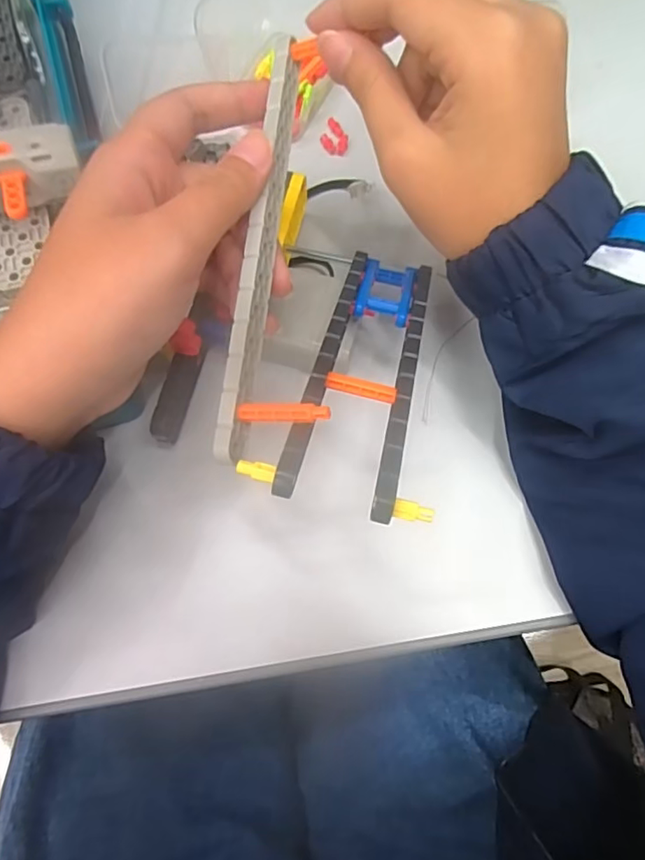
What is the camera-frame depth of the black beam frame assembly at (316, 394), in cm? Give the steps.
Edge pixels: (355, 254), (290, 497)
True span across the view ≈ 10.0 cm
Span in the image = √((355 - 290)² + (497 - 254)²) = 252 px
Focal length ≈ 560 px
Distance from the camera = focal length × true span / span in the image = 560 × 10.0 / 252 = 22.2 cm
